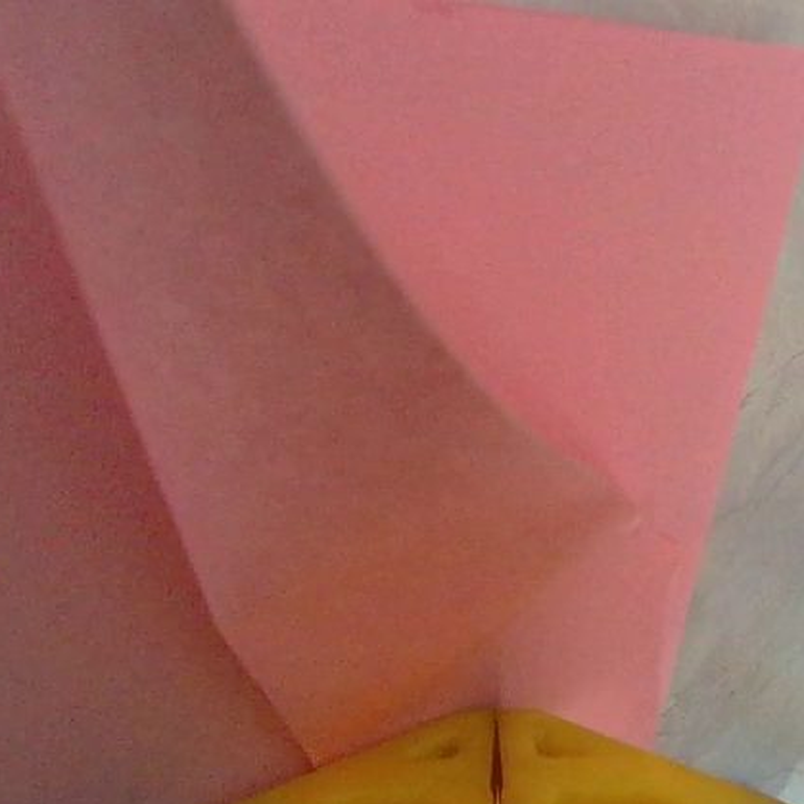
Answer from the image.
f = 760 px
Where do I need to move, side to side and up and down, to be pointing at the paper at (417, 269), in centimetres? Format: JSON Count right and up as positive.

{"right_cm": -0.7, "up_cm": 5.9}

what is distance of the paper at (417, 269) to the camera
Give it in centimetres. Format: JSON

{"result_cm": 6.2}

